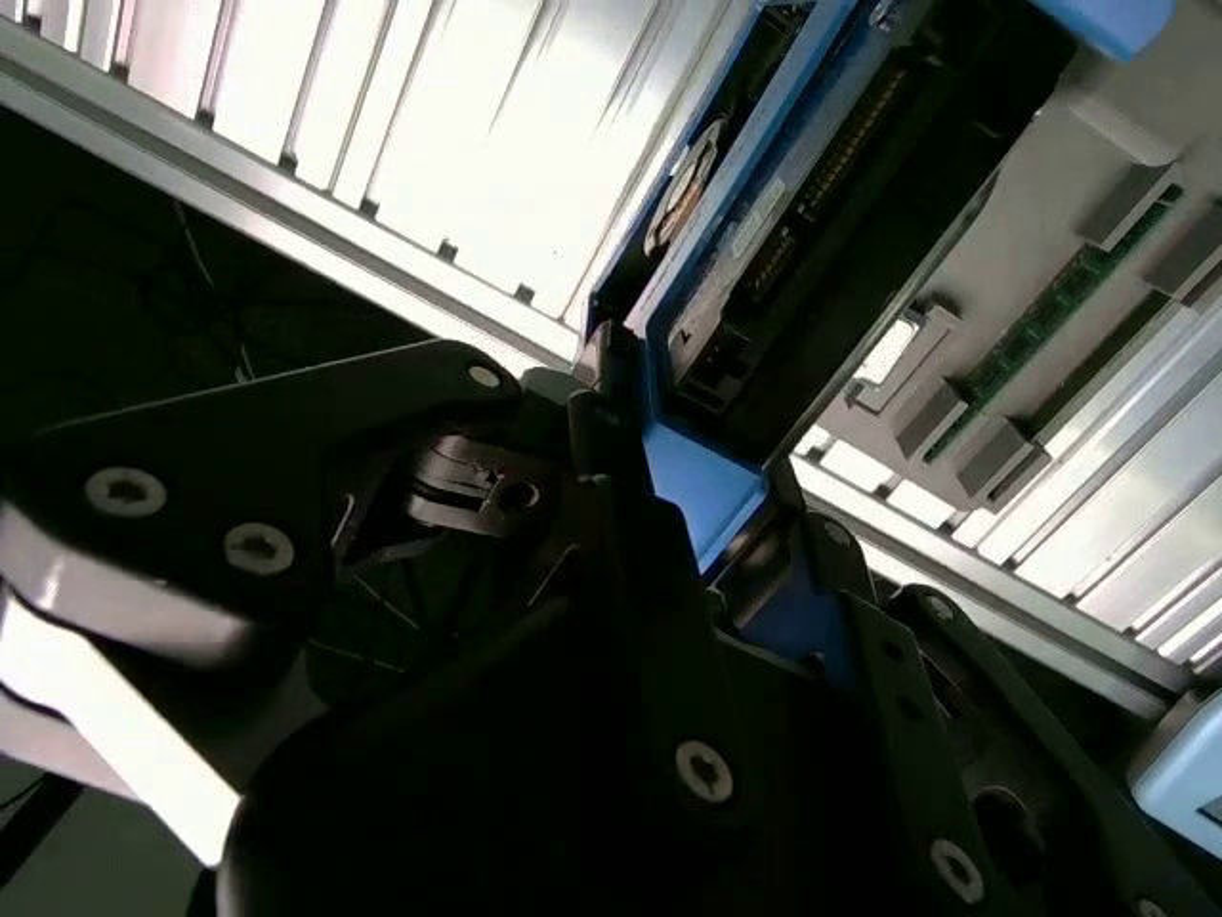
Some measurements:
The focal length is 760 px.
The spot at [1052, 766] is 26.4 cm above the table.
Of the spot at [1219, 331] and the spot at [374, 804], the spot at [1219, 331] is lower.
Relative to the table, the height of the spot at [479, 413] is 24.2 cm.
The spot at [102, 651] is 29.4 cm above the table.
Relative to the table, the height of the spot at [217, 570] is 28.9 cm.
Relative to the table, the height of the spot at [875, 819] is 28.7 cm.
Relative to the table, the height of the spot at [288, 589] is 28.8 cm.
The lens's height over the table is 33.8 cm.
